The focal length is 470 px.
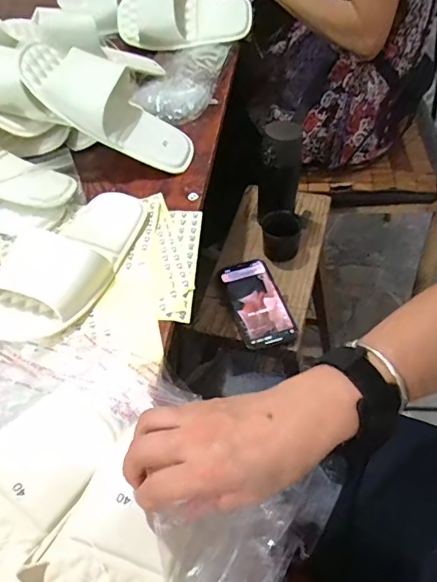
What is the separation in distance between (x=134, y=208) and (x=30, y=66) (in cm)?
21.9

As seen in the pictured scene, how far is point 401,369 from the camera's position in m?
0.325

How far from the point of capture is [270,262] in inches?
30.07

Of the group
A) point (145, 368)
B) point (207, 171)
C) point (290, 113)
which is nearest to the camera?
point (145, 368)

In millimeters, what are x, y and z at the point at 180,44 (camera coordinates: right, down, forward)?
(-67, -437, 875)

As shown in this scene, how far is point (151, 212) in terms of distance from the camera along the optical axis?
585mm

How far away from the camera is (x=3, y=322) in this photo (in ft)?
1.538

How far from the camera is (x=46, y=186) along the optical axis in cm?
62.2

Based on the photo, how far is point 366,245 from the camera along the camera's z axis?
1.523 m

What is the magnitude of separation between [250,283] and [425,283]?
2.863 feet

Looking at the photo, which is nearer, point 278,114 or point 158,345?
point 158,345

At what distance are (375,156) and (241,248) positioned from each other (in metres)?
0.416

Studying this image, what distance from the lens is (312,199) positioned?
0.870 metres

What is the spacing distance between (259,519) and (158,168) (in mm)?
449

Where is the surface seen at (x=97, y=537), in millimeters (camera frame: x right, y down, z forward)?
(-86, 176, 324)

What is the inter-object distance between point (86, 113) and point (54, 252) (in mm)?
215

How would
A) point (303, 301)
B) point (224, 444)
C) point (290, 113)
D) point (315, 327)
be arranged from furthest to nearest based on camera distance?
point (315, 327)
point (290, 113)
point (303, 301)
point (224, 444)

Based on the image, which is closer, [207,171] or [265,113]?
[207,171]

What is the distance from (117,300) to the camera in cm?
50.1

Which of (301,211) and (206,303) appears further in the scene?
(301,211)

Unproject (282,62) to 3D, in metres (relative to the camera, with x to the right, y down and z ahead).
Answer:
(0.147, -0.518, 1.110)

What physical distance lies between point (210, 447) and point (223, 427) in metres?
0.016

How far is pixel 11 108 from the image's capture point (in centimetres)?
63.5
